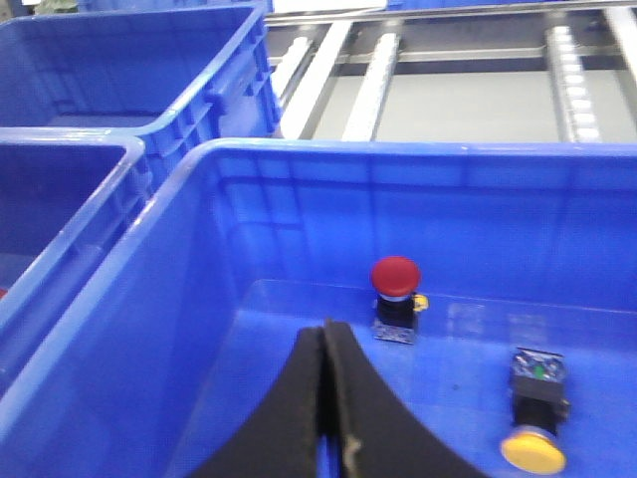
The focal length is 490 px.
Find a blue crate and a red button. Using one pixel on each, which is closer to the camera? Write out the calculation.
Blue crate: pixel (257, 244), depth ≈ 44.6 cm
Red button: pixel (394, 273), depth ≈ 36.8 cm
Compare the depths: 36.8 < 44.6
Closer: red button
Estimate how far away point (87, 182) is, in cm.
44.0
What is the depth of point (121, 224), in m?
0.372
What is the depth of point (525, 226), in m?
0.361
